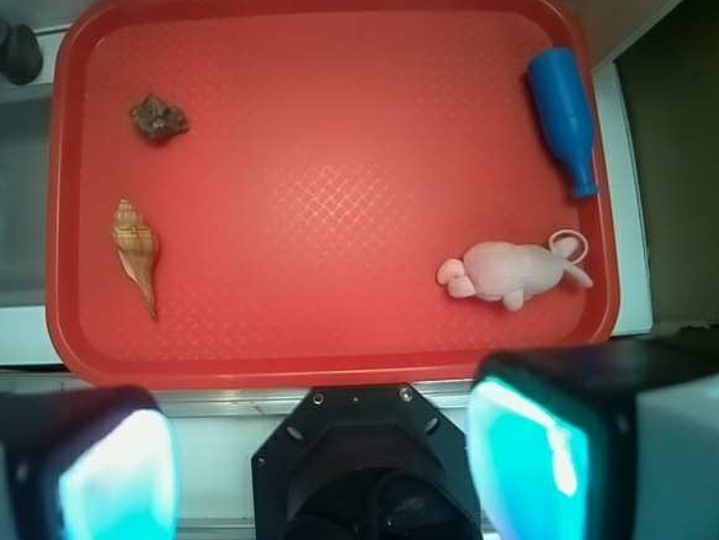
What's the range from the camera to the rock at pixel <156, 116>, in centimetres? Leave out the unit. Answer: 26.3
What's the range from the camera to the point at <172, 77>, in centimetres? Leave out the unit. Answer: 29.2
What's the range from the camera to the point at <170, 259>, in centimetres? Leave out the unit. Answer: 28.1
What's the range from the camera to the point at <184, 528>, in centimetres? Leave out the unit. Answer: 26.9
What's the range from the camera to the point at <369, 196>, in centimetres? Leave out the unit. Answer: 29.8
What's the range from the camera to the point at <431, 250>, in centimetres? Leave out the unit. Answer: 29.9
